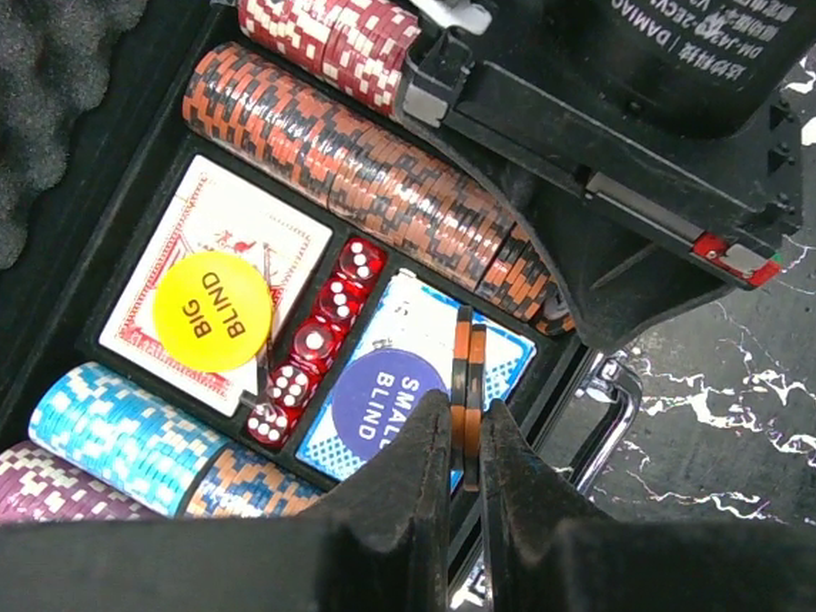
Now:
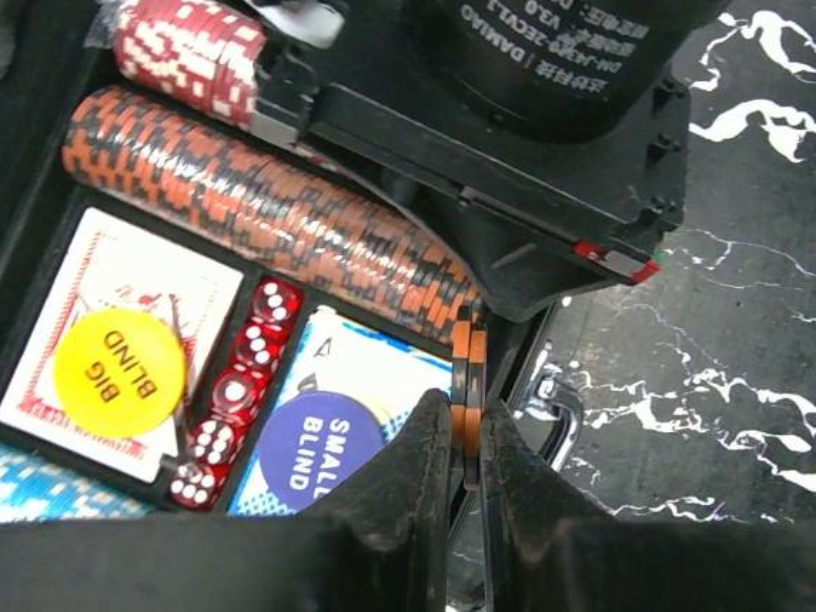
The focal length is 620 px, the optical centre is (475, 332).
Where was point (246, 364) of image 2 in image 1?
[327, 316]
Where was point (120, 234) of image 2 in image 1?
[223, 182]
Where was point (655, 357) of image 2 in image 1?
[717, 352]
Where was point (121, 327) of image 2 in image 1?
[218, 269]
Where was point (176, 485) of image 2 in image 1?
[252, 422]
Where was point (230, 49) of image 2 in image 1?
[345, 15]
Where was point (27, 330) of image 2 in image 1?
[133, 263]
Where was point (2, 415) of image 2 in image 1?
[103, 339]
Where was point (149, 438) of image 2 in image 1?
[233, 375]
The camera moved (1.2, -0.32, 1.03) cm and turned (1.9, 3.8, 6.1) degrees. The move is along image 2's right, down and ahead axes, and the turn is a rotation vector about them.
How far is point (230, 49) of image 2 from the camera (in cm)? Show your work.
Same point in image 1: (345, 15)
Lens distortion: small
With the camera's turn undone = (345, 15) rotated by (-1.9, -3.8, -6.1) degrees = (272, 53)
Disparity in x = 272 - 230 = 42 px
Pixels from centre = 272 - 475 = -203 px
Depth = (focal length * move right - pixels from centre * move ahead) / disparity = (620 * 1.2 - (-203) * 1.03) / 42 = (744 - (-209.09)) / 42 = 953.09 / 42 = 22.7 cm
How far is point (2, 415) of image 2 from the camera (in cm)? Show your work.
Same point in image 1: (103, 339)
Lens distortion: too large to triangulate
Estimated depth ~ 23.7 cm
